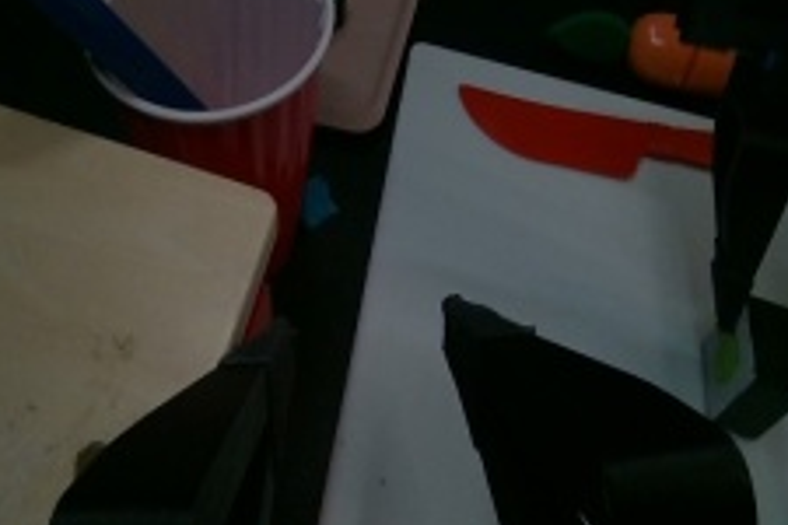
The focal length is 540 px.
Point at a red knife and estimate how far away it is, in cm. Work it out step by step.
Location: (565, 138)
Edges: (577, 166), (587, 114)
Apparent size = √((587 − 577)² + (166 − 114)²) = 53 px
True size ≈ 3.2 cm
Depth = focal length × true size / apparent size = 540 × 3.2 / 53 = 32.6 cm
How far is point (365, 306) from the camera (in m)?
0.260
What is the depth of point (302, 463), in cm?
22.6
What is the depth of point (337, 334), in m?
0.257
